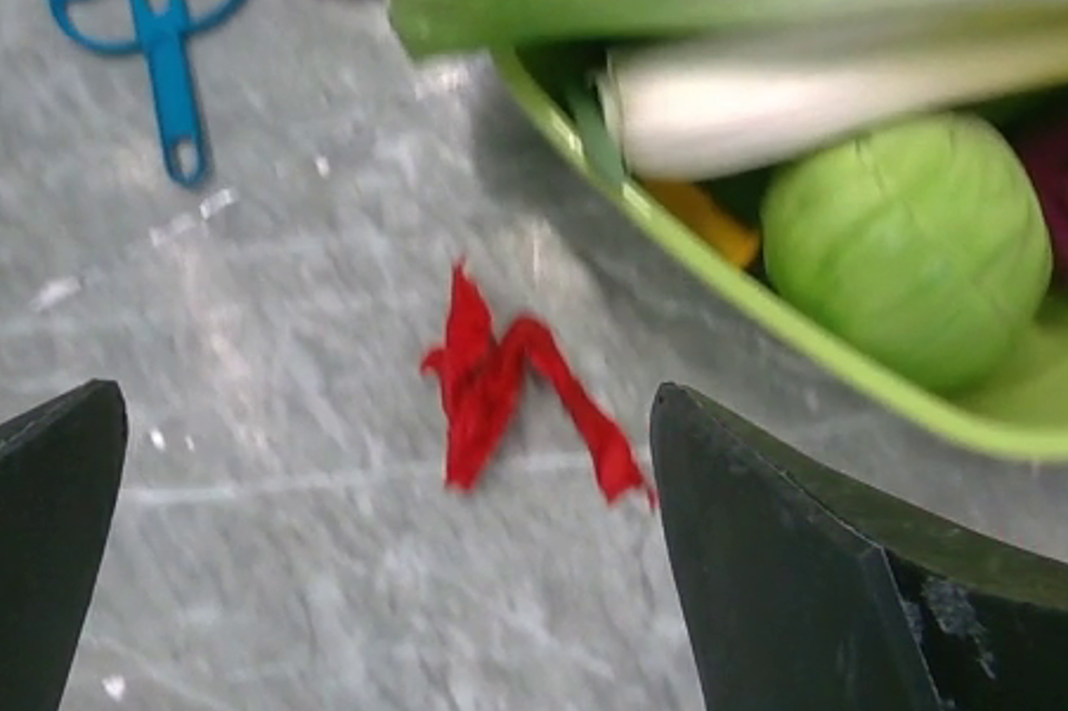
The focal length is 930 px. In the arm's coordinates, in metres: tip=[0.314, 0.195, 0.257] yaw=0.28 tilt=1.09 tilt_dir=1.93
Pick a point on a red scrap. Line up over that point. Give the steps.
Red scrap: pixel (506, 398)
Where the gripper would land: (504, 461)
Error right in the picture ≈ 0.003 m
Error up in the picture ≈ 0.024 m
Picture right, in the arm's axes = (cos(yaw), sin(yaw)) = (cos(0.28), sin(0.28)) = (0.961, 0.276)
Picture up, in the arm's axes = (-sin(yaw), cos(yaw)) = (-0.276, 0.961)
Move = error right × picture right + error up × picture up = 0.003 × (0.961, 0.276) + 0.024 × (-0.276, 0.961) = (-0.004, 0.024) m
Goal = tip + move = (0.314, 0.195) + (-0.004, 0.024) = (0.310, 0.219) m
Distance to move = √((-0.004)² + 0.024²) = 0.024 m
Lined up before moving (within 0.02 m)? 0.024 ≥ 0.02, so no
